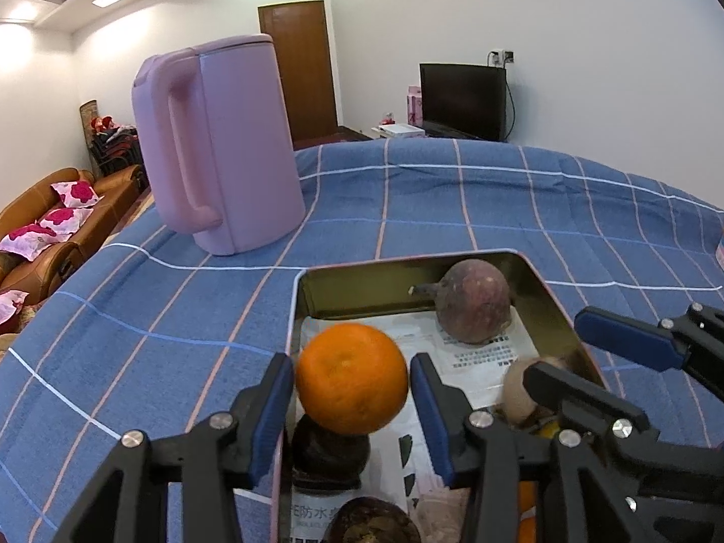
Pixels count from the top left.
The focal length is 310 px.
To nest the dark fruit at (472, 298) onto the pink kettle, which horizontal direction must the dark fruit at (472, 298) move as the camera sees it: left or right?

left

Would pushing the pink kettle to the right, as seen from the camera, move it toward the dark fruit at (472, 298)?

yes

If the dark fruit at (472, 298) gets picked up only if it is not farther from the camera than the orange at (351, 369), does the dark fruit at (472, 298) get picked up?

no

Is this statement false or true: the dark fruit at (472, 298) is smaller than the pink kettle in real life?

true

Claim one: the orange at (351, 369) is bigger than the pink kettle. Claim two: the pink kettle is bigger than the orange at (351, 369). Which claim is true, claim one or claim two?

claim two

